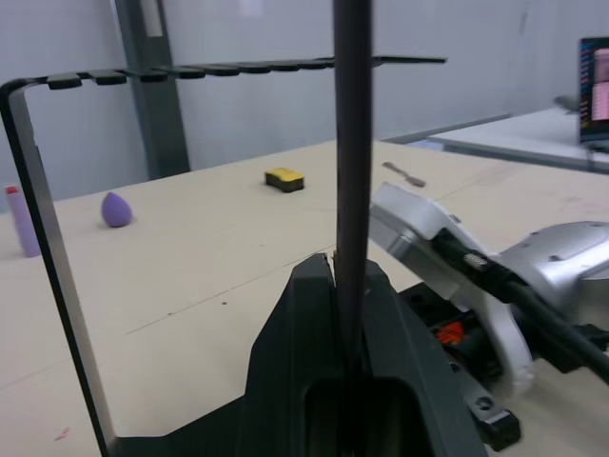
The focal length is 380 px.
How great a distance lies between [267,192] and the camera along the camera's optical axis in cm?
54.5

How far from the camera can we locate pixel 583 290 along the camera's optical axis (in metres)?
0.164

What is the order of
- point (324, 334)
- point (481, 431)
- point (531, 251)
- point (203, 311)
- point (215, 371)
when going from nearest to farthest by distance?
point (324, 334)
point (481, 431)
point (531, 251)
point (215, 371)
point (203, 311)

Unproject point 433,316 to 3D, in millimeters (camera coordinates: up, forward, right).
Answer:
(-43, 179, 63)

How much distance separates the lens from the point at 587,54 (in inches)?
30.23

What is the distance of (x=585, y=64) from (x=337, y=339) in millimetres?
992

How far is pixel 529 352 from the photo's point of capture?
0.168 metres

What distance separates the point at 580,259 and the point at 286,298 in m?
0.163

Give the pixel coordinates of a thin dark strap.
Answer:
[351,143]

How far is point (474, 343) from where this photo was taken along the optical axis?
16.1 cm

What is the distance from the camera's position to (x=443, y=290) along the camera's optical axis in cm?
15.7

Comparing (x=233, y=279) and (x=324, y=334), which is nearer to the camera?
(x=324, y=334)

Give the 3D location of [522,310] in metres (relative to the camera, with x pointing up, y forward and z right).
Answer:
(-0.027, 0.119, 0.071)

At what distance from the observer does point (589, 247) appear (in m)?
0.176

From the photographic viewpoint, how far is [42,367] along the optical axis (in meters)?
0.241

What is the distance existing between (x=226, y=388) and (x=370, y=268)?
6.77 inches

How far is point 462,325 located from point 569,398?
0.319ft

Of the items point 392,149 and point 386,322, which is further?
point 392,149
